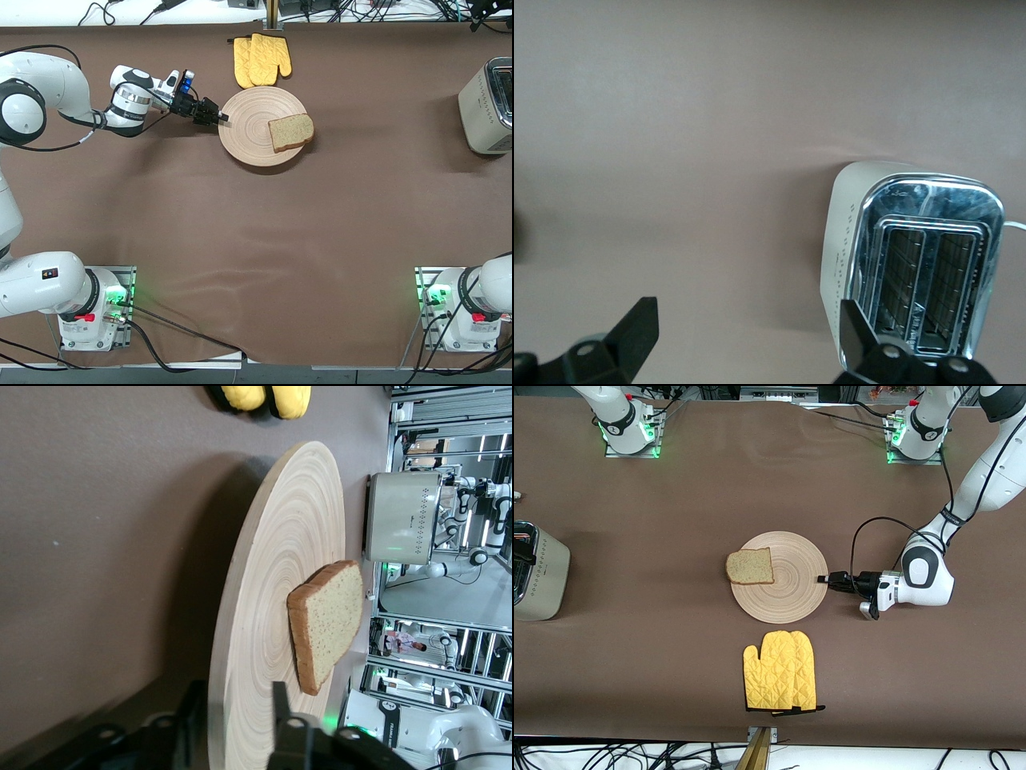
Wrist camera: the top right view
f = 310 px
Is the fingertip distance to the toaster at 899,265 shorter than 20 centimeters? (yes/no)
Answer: No
